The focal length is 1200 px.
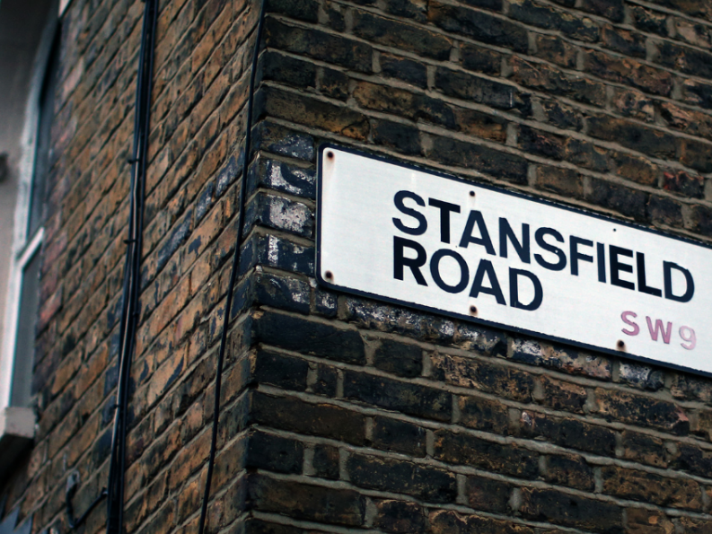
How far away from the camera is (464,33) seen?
146 inches

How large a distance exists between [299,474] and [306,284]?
20.4 inches

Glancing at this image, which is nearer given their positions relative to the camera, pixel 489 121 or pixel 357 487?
pixel 357 487

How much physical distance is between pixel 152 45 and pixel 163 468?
5.31 ft

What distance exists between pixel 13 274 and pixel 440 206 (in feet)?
9.73

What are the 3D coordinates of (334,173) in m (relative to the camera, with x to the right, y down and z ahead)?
(-0.06, -0.26, 3.33)

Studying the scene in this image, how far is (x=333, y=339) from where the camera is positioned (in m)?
3.15

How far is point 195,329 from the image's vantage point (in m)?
3.40

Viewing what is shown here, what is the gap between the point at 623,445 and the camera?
134 inches

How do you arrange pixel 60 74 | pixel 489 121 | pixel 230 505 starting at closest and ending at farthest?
pixel 230 505 < pixel 489 121 < pixel 60 74

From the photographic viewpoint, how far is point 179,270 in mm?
3628

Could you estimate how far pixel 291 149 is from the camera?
10.9 ft

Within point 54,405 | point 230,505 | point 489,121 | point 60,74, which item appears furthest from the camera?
point 60,74

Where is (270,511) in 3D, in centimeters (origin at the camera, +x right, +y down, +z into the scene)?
(-20, 58, 287)

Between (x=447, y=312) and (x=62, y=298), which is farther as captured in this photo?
(x=62, y=298)

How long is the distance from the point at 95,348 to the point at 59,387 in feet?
1.39

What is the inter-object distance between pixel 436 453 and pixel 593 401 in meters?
0.56

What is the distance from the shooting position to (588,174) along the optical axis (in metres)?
3.71

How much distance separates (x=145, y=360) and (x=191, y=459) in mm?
611

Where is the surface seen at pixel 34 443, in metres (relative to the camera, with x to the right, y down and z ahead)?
(-1.26, 0.70, 4.74)

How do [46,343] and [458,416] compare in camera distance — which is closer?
[458,416]

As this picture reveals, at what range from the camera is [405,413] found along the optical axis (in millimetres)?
3160

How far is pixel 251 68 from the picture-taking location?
339 centimetres
